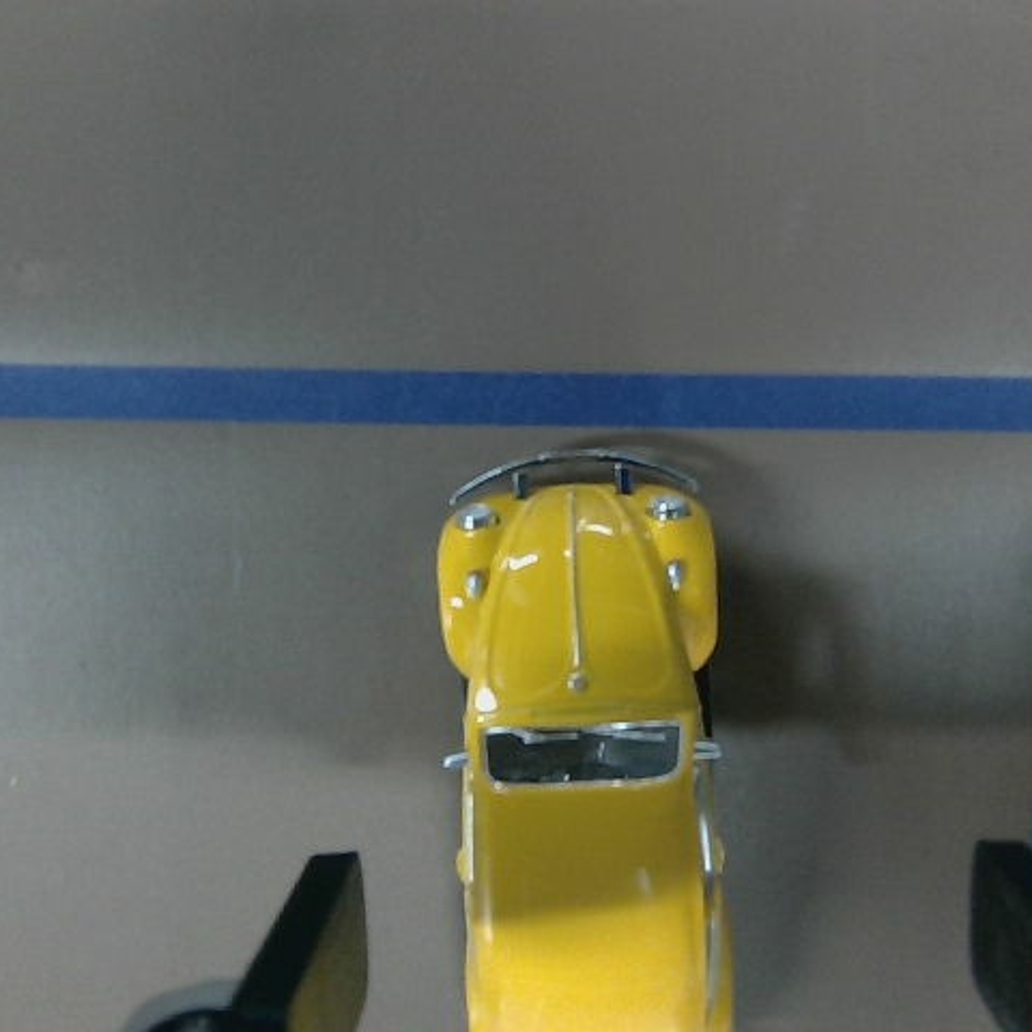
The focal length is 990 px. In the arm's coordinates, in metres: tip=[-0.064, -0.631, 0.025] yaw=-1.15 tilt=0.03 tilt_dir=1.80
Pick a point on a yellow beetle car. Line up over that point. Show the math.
Yellow beetle car: at (590, 796)
Where the gripper would land: (659, 876)
Error right in the image ~ -0.011 m
Error up in the image ~ 0.015 m
Image right, in the arm's axes = (cos(yaw), sin(yaw)) = (cos(-1.15), sin(-1.15)) = (0.408, -0.913)
Image up, in the arm's axes = (-sin(yaw), cos(yaw)) = (0.913, 0.408)
Move = error right * image right + error up * image up = -0.011 * (0.408, -0.913) + 0.015 * (0.913, 0.408) = (0.009, 0.016) m
Target = tip + move = (-0.064, -0.631) + (0.009, 0.016) = (-0.055, -0.615) m
Length of the move = sqrt(0.009**2 + 0.016**2) = 0.018 m
Lined up already (within 0.02 m)? 0.018 < 0.02, so yes
